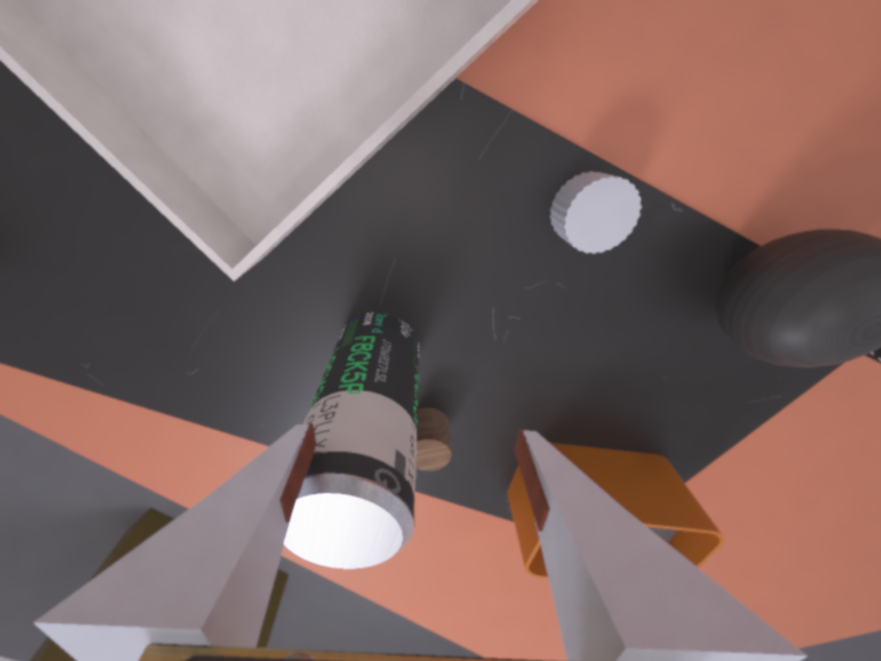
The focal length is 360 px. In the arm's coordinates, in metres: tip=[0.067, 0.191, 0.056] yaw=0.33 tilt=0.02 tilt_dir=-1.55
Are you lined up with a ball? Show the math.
Ball: at (809, 298)
Going straight down, the gripper lands at: (419, 302)
Gap right in the image ~ 0.168 m
Gap up in the image ~ 0.029 m
Image right, in the arm's axes = (cos(yaw), sin(yaw)) = (cos(0.33), sin(0.33)) = (0.946, 0.324)
Image up, in the arm's axes = (-sin(yaw), cos(yaw)) = (-0.324, 0.946)
Move = gap right * image right + gap up * image up = 0.168 * (0.946, 0.324) + 0.029 * (-0.324, 0.946) = (0.150, 0.082) m
New position = tip + move = (0.067, 0.191) + (0.150, 0.082) = (0.217, 0.273) m
Distance to move = sqrt(0.150**2 + 0.082**2) = 0.171 m
Lined up (within 0.02 m)? 0.171 >= 0.02, so no
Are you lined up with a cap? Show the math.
Cap: at (596, 211)
Going straight down, the gripper lands at: (419, 302)
Gap right in the image ~ 0.082 m
Gap up in the image ~ 0.058 m
Image right, in the arm's axes = (cos(yaw), sin(yaw)) = (cos(0.33), sin(0.33)) = (0.946, 0.324)
Image up, in the arm's axes = (-sin(yaw), cos(yaw)) = (-0.324, 0.946)
Move = gap right * image right + gap up * image up = 0.082 * (0.946, 0.324) + 0.058 * (-0.324, 0.946) = (0.059, 0.081) m
New position = tip + move = (0.067, 0.191) + (0.059, 0.081) = (0.126, 0.272) m
Distance to move = sqrt(0.059**2 + 0.081**2) = 0.100 m
Lined up (within 0.02 m)? 0.100 >= 0.02, so no
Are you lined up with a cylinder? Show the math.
Cylinder: at (433, 439)
Going straight down, the gripper lands at: (419, 302)
Gap right in the image ~ 0.012 m
Gap up in the image ~ -0.085 m
Image right, in the arm's axes = (cos(yaw), sin(yaw)) = (cos(0.33), sin(0.33)) = (0.946, 0.324)
Image up, in the arm's axes = (-sin(yaw), cos(yaw)) = (-0.324, 0.946)
Move = gap right * image right + gap up * image up = 0.012 * (0.946, 0.324) + (-0.085) * (-0.324, 0.946) = (0.039, -0.077) m
New position = tip + move = (0.067, 0.191) + (0.039, -0.077) = (0.106, 0.114) m
Distance to move = sqrt(0.039**2 + (-0.077)**2) = 0.086 m
Lined up (within 0.02 m)? 0.086 >= 0.02, so no
